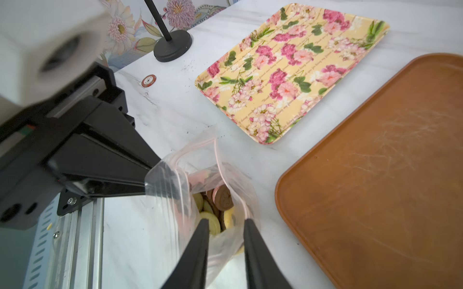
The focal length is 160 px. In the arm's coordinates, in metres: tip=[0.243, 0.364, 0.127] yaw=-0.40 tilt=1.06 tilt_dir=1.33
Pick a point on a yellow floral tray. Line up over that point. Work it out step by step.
Yellow floral tray: at (272, 77)
Where the gripper would land: (251, 240)
Offset right in the picture ~ 0.056 m
Offset up in the picture ~ 0.238 m
Picture right, in the arm's axes = (cos(yaw), sin(yaw)) = (cos(-0.40), sin(-0.40)) = (0.921, -0.389)
Picture up, in the arm's axes = (-sin(yaw), cos(yaw)) = (0.389, 0.921)
Move = offset right * picture right + offset up * picture up = 0.056 * (0.921, -0.389) + 0.238 * (0.389, 0.921) = (0.144, 0.197) m
New position = tip + move = (0.243, 0.364) + (0.144, 0.197) = (0.387, 0.561) m
Length of the move = sqrt(0.144**2 + 0.197**2) = 0.244 m
Lined up to begin with (within 0.02 m)? 0.244 >= 0.02, so no
